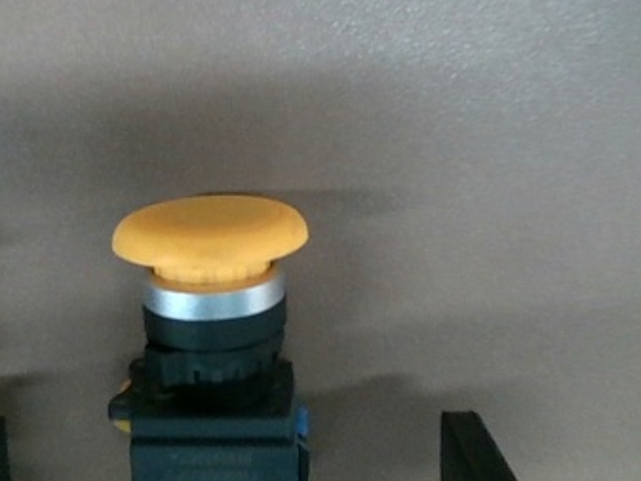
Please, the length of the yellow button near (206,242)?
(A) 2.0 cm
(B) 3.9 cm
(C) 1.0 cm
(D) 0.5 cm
(B)
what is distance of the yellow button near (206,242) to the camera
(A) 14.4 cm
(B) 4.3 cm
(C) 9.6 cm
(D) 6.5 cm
(A)
